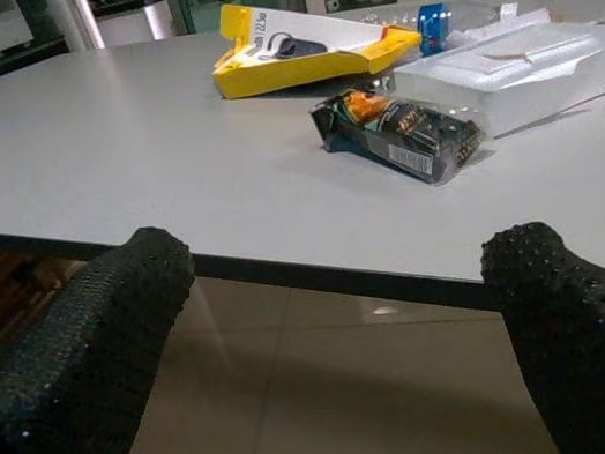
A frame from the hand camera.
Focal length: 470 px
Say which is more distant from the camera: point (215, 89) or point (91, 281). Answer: point (215, 89)
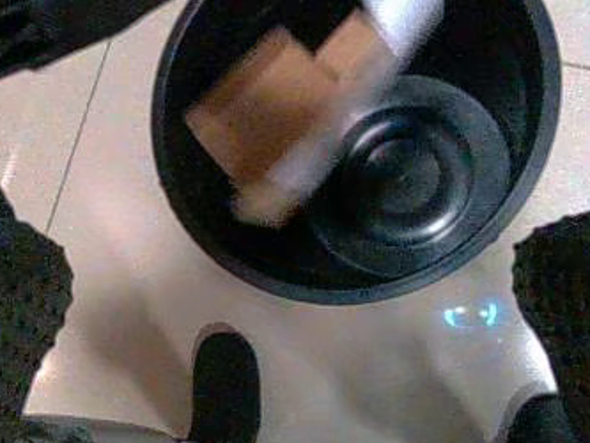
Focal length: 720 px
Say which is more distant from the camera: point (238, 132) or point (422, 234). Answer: point (422, 234)
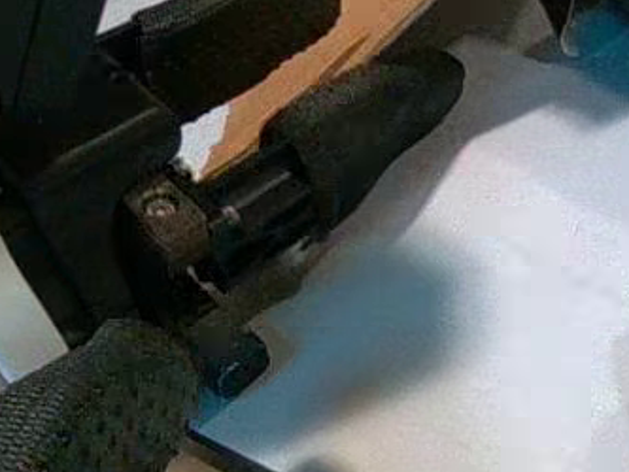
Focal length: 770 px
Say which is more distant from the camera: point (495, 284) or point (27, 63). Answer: point (495, 284)
